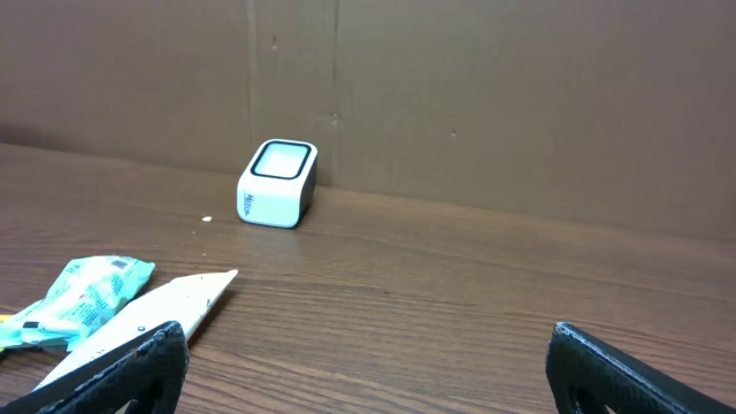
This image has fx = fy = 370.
the pale green packet seen at 100,281 left/right of gripper: Left
the pale green packet seen at 100,281 z-depth: 33 cm
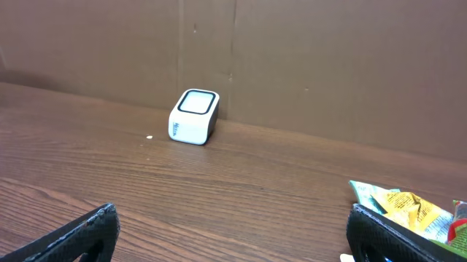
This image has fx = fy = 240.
the pale green packet seen at 363,189 left/right of gripper: Right
the white barcode scanner seen at 193,115 z-depth: 51 cm
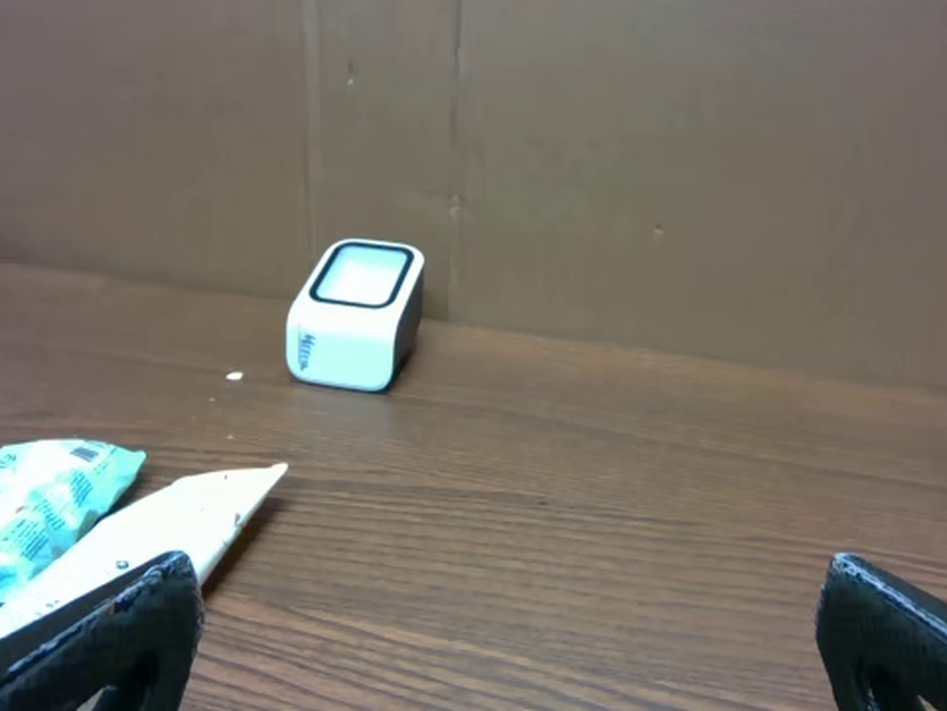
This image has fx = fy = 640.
the pale green packet seen at 52,482 left/right of gripper: Left
the pale green packet seen at 52,482 z-depth: 33 cm
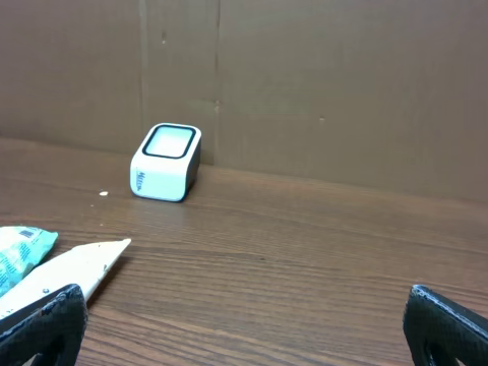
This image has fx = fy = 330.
the pale green packet seen at 9,248 left/right of gripper: Left
the pale green packet seen at 9,248 z-depth: 33 cm
